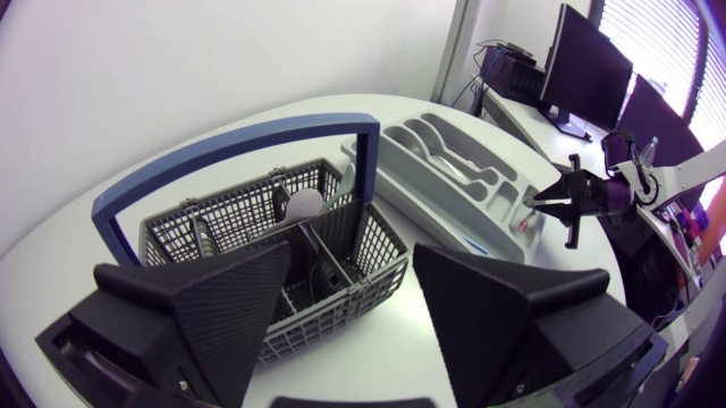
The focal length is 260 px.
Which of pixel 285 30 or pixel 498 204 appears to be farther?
pixel 285 30

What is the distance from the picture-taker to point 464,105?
4.564ft

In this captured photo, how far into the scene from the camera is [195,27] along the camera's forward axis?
369 mm

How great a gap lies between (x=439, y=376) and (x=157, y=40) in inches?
27.11

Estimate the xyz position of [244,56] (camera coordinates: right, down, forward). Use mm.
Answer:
(-243, -290, 491)

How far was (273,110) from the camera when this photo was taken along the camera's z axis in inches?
23.88

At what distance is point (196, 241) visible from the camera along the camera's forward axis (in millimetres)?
220

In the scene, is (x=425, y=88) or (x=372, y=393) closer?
(x=372, y=393)

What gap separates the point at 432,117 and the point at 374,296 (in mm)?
471

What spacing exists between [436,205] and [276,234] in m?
0.30

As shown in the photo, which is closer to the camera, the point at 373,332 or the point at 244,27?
the point at 373,332

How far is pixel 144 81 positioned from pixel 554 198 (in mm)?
790

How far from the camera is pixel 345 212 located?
24.4cm

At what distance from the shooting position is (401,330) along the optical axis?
10.37 inches

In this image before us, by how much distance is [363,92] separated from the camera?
85.6cm

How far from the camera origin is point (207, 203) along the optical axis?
22.5 cm

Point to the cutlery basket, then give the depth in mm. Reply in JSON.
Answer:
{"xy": [228, 221], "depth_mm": 259}

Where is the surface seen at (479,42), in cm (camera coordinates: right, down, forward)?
(81.3, -91.3, 131.8)
